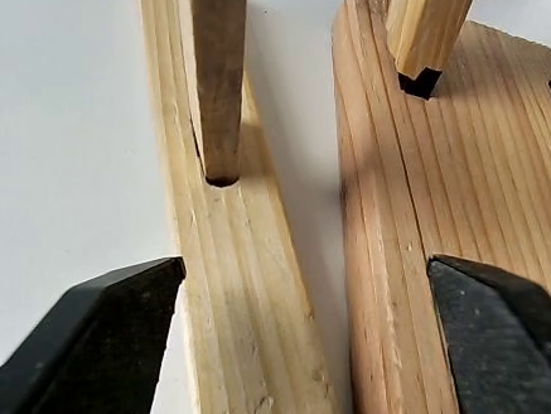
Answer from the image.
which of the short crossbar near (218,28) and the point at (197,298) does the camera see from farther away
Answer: the point at (197,298)
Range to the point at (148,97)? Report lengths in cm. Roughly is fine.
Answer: approx. 16 cm
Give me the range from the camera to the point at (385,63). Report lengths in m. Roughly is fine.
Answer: approx. 0.17 m
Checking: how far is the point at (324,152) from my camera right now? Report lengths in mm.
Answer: approx. 167 mm
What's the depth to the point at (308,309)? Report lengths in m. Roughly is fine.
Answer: approx. 0.12 m
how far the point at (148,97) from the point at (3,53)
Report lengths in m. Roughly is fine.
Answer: approx. 0.05 m
